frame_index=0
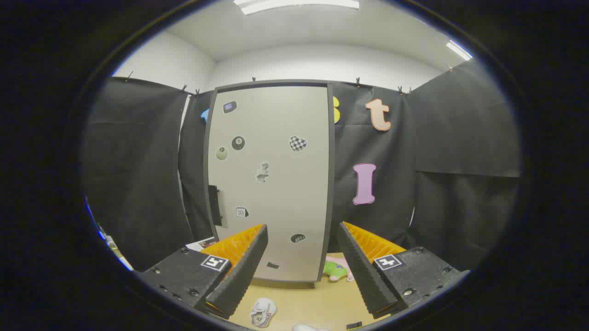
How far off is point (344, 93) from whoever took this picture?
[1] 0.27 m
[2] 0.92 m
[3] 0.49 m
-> [2]
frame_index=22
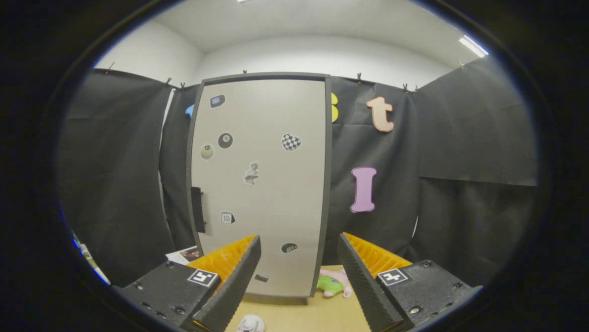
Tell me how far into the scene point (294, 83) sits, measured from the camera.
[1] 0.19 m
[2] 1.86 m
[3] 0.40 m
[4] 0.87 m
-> [3]
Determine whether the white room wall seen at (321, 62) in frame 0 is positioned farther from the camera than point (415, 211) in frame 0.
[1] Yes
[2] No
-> [1]
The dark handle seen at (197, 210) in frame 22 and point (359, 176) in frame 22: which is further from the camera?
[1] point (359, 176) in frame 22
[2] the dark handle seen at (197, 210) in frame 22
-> [1]
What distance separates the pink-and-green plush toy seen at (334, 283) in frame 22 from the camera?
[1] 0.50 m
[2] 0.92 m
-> [1]
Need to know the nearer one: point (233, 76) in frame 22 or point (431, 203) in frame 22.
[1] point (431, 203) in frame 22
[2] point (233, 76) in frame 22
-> [2]
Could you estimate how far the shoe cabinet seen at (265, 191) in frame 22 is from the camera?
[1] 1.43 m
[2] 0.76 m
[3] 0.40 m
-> [3]
